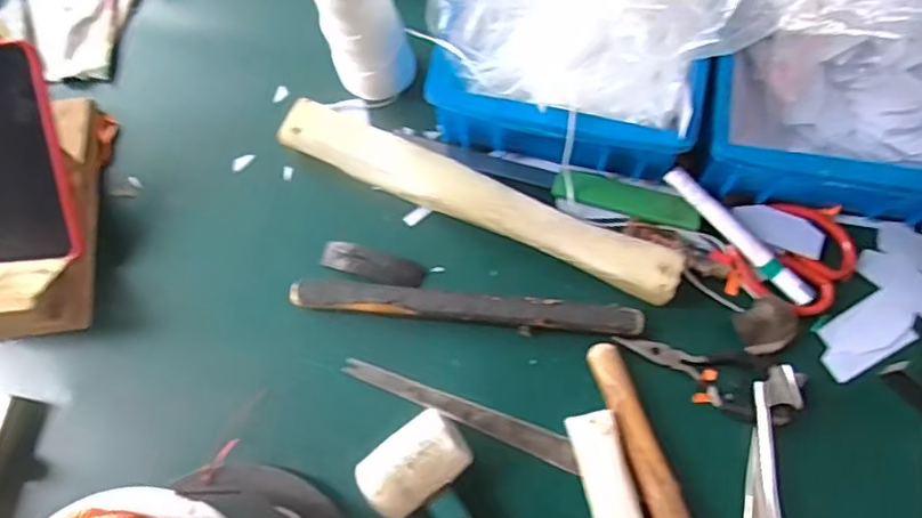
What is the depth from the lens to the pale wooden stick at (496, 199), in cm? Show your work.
Edges: (283, 119), (679, 284)
Actual size across the view ≈ 34.8 cm
Apparent size = √((679 - 283)² + (284 - 119)²) = 429 px
Focal length ≈ 670 px
Distance from the camera = focal length · actual size / apparent size = 670 · 34.8 / 429 = 54.3 cm
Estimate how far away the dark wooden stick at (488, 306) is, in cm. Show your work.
Edges: (289, 291), (645, 322)
Actual size across the view ≈ 27.8 cm
Apparent size = √((645 - 289)² + (322 - 291)²) = 357 px
Distance from the camera = focal length · actual size / apparent size = 670 · 27.8 / 357 = 52.2 cm
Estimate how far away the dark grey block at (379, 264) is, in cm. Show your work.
Edges: (323, 251), (423, 280)
Actual size across the view ≈ 8.5 cm
Apparent size = √((423 - 323)² + (280 - 251)²) = 104 px
Distance from the camera = focal length · actual size / apparent size = 670 · 8.5 / 104 = 54.8 cm
